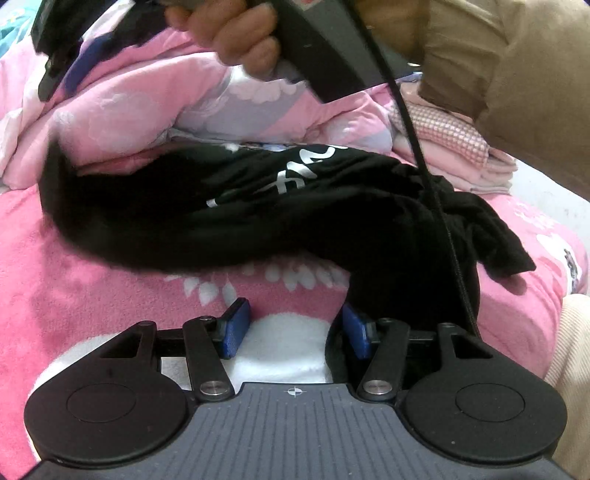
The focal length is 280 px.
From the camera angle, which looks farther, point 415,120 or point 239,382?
point 415,120

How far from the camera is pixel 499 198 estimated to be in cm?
49.0

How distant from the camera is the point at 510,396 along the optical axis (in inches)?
1.83

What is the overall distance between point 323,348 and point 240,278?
71 mm

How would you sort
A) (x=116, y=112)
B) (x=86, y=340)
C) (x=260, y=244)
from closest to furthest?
(x=86, y=340)
(x=260, y=244)
(x=116, y=112)

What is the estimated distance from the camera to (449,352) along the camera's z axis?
7.1cm

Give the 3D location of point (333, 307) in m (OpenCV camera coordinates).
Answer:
(0.022, 0.039, 0.163)

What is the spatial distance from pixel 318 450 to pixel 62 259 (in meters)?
0.212

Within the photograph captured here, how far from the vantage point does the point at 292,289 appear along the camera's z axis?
0.172m

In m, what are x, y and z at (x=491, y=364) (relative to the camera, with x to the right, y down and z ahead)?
(0.058, 0.036, 0.061)

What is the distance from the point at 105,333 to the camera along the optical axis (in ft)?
0.378

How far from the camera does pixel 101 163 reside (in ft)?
1.054

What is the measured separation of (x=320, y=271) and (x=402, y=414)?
13.9cm

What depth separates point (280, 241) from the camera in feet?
0.613

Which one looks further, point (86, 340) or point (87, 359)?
point (86, 340)

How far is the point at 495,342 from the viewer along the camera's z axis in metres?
0.152

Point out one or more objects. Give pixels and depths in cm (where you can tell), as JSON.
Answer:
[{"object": "black garment", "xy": [257, 214]}, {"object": "pink bedsheet", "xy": [92, 295], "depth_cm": 13.3}]

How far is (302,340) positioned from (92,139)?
1.228ft
